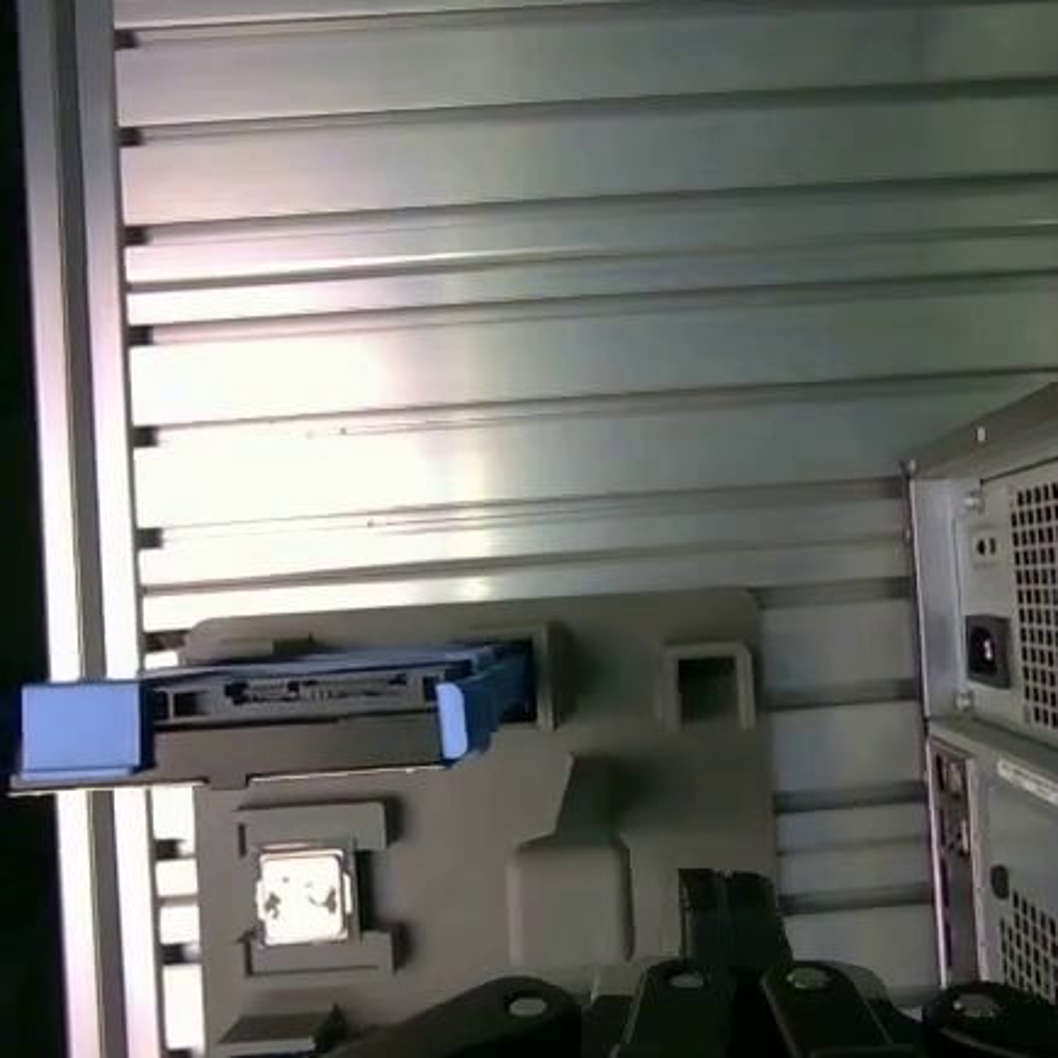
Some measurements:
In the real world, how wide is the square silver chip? 3.4 cm
